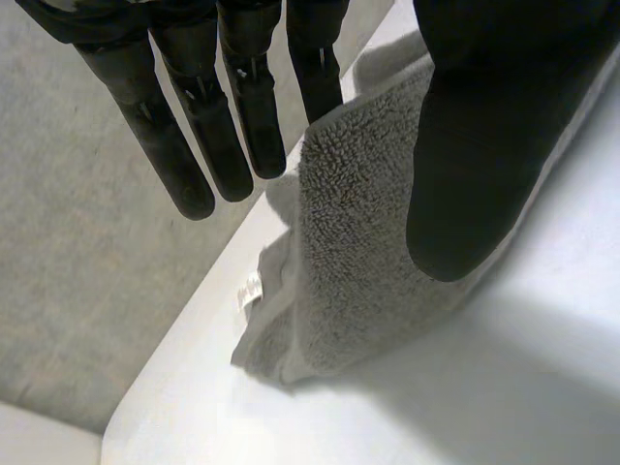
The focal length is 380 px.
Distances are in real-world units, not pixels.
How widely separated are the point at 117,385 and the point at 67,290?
18.8 centimetres

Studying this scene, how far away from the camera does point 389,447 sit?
0.212m

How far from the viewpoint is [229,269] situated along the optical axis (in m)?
0.612

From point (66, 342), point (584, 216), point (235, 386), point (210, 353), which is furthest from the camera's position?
point (66, 342)

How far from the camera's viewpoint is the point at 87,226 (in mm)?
608

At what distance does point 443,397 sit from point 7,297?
0.648 m

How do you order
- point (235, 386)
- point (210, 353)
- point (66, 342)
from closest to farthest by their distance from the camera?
point (235, 386), point (210, 353), point (66, 342)

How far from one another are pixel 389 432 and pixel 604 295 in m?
0.132

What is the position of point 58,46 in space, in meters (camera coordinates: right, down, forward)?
(-0.377, -0.284, 0.563)

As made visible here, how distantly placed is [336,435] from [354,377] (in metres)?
0.038

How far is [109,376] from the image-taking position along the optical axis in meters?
0.649

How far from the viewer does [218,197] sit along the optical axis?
690mm

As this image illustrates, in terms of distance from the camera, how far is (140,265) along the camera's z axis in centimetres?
64.9

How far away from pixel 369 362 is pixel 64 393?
0.602 metres

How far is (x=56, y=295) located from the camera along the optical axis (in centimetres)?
60.0

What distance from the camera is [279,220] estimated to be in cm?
56.4

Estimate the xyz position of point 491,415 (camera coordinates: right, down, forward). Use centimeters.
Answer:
(8.7, 8.7, 18.2)

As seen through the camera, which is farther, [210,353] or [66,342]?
[66,342]

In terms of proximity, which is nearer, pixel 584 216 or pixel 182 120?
pixel 584 216

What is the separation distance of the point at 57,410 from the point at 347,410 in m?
0.599

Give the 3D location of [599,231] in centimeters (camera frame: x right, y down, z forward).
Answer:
(14.8, -0.2, 19.3)

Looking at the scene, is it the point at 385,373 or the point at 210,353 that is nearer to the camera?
the point at 385,373

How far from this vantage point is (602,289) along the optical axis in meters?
0.176
